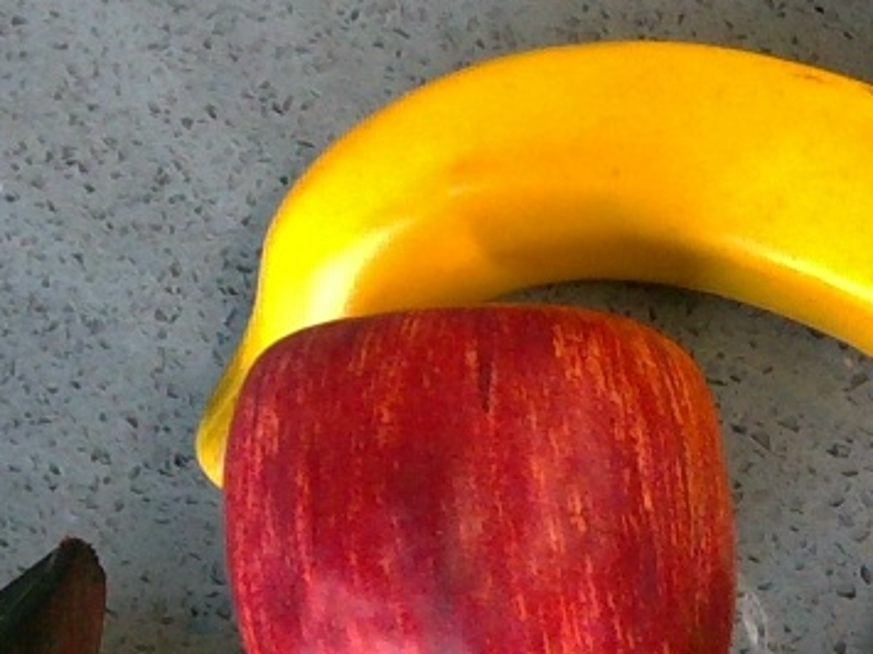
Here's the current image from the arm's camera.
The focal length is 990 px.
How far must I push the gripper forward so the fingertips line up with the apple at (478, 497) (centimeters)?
1.0 cm ahead.
